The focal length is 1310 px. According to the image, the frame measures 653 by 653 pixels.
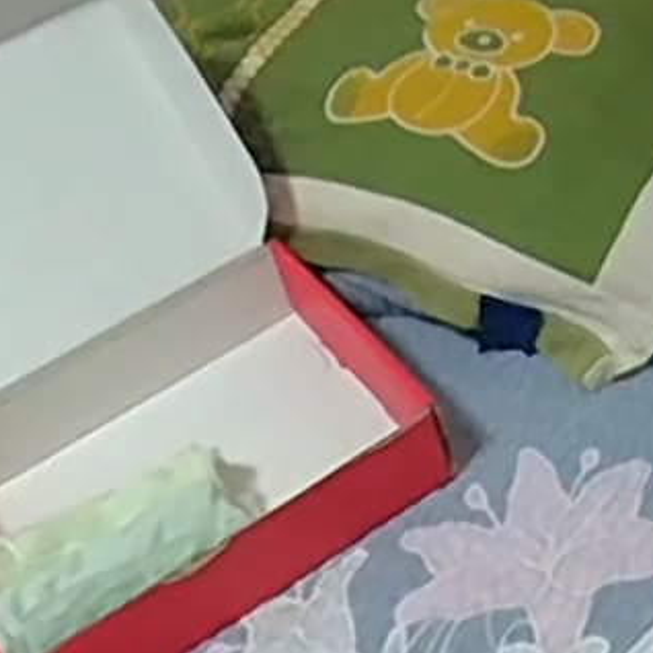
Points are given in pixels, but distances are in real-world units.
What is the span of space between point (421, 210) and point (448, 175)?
0.067ft

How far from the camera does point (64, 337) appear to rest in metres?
0.64

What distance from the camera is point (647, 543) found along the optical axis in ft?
1.72

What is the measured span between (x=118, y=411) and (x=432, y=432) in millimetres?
177

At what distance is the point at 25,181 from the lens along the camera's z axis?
0.63 m

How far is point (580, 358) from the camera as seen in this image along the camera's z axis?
0.60 metres

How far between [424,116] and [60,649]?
286 millimetres

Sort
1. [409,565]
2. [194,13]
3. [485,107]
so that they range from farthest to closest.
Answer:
[194,13] > [485,107] > [409,565]

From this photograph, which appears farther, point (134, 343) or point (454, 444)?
point (134, 343)

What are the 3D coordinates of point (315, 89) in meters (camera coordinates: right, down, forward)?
(-0.005, -0.119, 0.653)

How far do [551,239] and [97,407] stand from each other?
23.5cm

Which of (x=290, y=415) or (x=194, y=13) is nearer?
(x=290, y=415)

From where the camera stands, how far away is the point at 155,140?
25.09 inches

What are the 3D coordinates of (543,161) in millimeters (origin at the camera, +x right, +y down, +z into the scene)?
(99, -76, 594)

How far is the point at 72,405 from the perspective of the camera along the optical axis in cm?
64.2

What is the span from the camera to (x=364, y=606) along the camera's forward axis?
0.54 metres

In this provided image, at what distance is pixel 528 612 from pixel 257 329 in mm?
217

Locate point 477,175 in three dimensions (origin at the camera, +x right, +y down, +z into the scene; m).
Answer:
(0.070, -0.070, 0.599)

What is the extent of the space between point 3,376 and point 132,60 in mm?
162

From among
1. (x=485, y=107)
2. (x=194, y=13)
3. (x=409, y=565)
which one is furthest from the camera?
(x=194, y=13)

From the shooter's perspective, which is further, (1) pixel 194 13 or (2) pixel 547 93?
(1) pixel 194 13

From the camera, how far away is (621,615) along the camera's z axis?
50.3cm

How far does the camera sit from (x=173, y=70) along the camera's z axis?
2.039 ft
